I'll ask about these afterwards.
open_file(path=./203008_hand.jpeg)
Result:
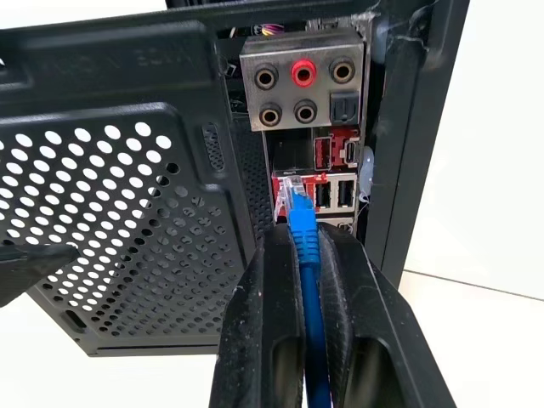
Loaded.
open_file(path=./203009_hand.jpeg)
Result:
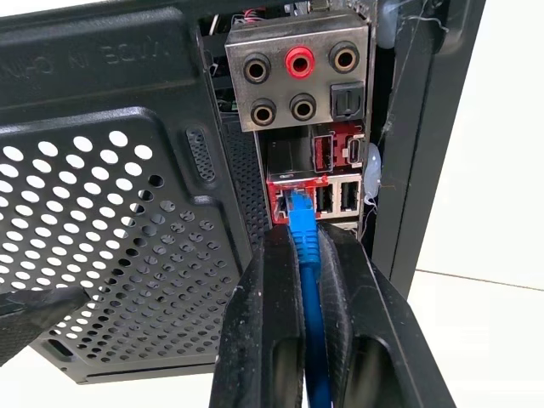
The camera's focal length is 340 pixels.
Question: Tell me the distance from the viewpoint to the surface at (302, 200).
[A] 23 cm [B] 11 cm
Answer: B

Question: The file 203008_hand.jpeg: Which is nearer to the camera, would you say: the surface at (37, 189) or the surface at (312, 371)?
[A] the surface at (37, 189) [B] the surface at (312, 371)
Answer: B

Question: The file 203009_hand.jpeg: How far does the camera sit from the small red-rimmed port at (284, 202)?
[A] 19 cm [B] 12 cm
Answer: B

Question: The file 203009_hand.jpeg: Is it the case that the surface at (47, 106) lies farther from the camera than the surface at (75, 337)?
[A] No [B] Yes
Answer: A

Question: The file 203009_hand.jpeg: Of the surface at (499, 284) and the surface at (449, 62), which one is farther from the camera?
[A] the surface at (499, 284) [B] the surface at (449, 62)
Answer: A

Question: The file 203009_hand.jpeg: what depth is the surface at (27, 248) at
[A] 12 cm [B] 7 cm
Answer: A

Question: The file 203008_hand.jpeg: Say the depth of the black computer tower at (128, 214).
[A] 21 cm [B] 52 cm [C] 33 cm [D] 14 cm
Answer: D

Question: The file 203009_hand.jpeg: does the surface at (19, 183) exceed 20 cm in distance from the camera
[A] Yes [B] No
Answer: B

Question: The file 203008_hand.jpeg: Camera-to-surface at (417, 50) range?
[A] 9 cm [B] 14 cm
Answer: A

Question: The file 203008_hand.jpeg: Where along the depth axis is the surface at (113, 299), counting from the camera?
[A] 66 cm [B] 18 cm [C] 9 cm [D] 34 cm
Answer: B

